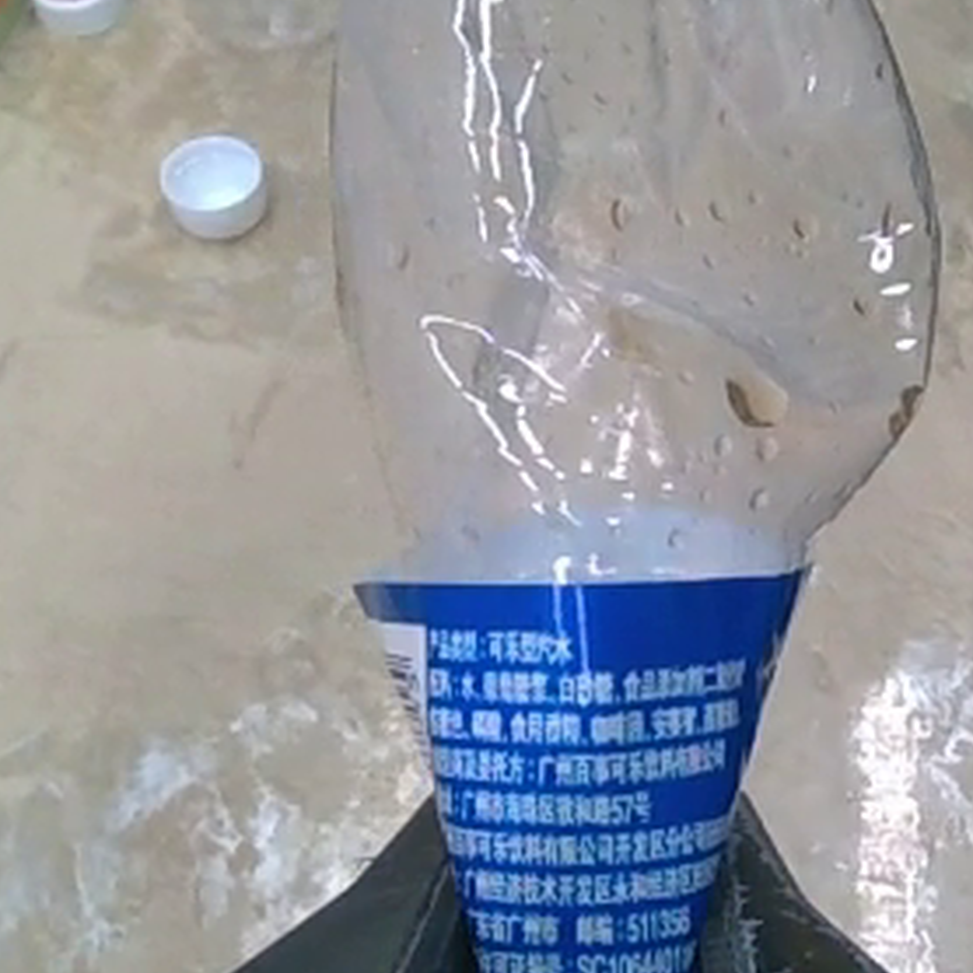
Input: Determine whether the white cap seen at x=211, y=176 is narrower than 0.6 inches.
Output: No
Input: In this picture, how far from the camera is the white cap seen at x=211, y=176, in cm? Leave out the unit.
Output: 42.1
